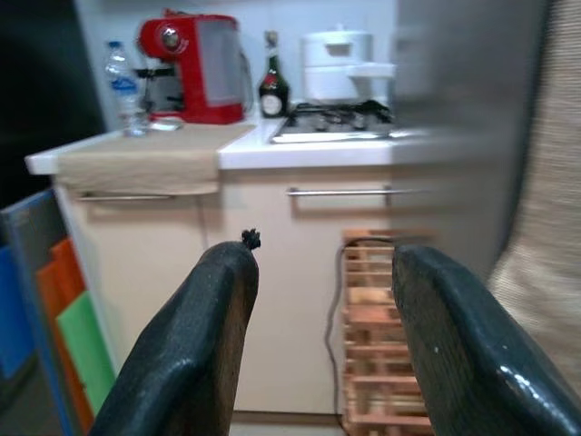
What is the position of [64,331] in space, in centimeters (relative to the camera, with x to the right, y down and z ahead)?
(-49.7, 24.5, 80.2)

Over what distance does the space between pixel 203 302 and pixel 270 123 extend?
93.2 cm

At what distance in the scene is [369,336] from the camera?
1.470ft

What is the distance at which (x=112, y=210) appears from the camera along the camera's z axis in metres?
0.746

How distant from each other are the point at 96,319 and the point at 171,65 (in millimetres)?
678

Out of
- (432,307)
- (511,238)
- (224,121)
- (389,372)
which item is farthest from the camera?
(224,121)

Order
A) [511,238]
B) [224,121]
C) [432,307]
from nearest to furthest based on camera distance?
1. [432,307]
2. [511,238]
3. [224,121]

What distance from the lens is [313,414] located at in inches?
36.69

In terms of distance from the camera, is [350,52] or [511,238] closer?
[511,238]

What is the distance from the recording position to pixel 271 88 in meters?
1.022

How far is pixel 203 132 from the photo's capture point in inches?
34.51

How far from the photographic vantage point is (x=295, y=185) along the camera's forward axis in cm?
68.0

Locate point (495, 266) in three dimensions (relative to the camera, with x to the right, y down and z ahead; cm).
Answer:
(11.4, 2.7, 20.7)

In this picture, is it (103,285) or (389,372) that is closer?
(389,372)

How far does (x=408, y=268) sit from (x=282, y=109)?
1.007 metres

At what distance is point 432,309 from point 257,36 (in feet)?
3.804

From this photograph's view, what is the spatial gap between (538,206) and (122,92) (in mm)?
862

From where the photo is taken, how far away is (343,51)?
0.849 m

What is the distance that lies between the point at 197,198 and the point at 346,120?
341mm

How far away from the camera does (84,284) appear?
85.5 centimetres

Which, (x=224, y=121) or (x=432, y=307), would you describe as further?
(x=224, y=121)

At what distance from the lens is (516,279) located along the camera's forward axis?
19.9cm

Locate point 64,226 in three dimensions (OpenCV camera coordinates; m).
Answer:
(-0.506, 0.016, 0.817)
